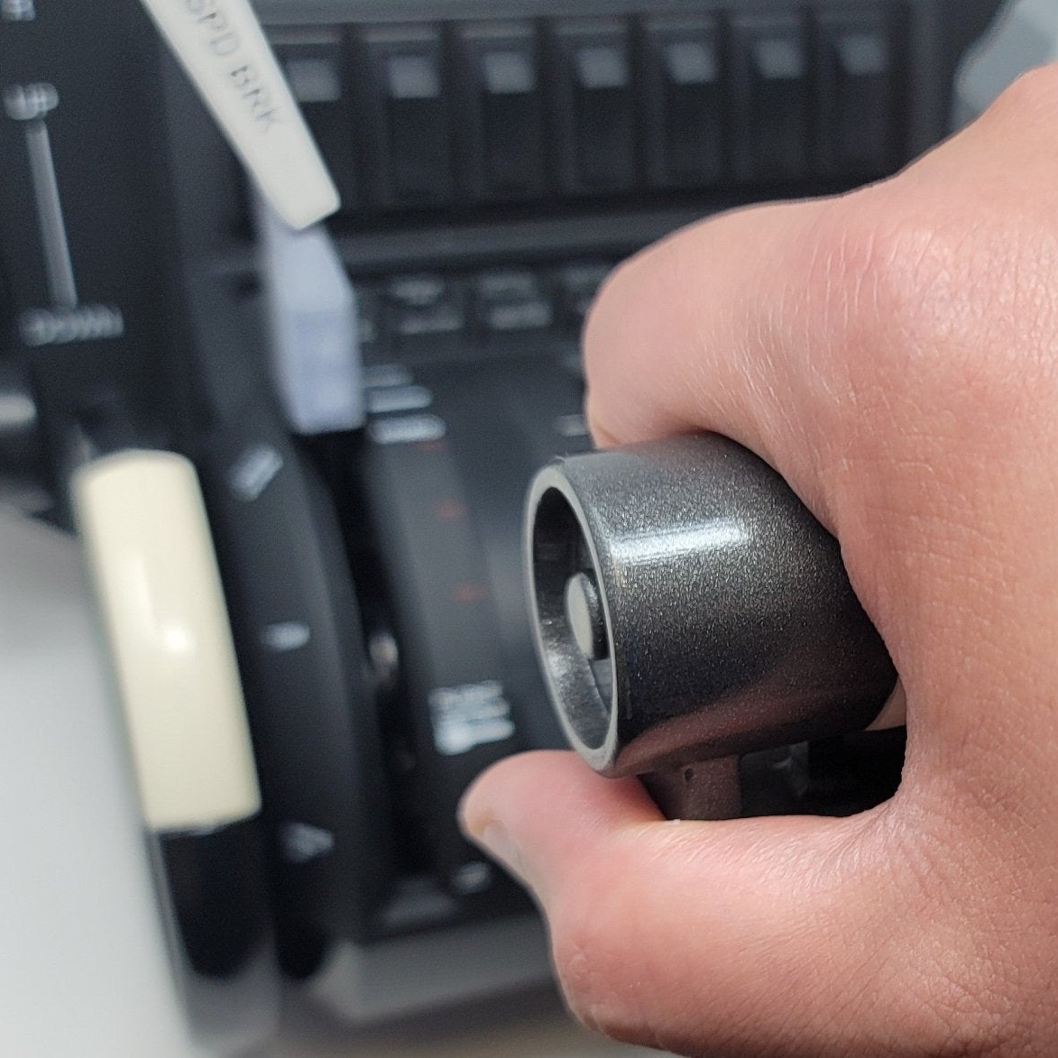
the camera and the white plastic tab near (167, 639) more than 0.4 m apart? No.
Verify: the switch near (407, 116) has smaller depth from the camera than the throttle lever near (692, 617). No.
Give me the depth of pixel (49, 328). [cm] Approximately 25.5 cm.
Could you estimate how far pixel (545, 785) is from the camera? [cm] Approximately 19.6 cm.
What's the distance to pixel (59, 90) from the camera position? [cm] Approximately 24.7 cm.
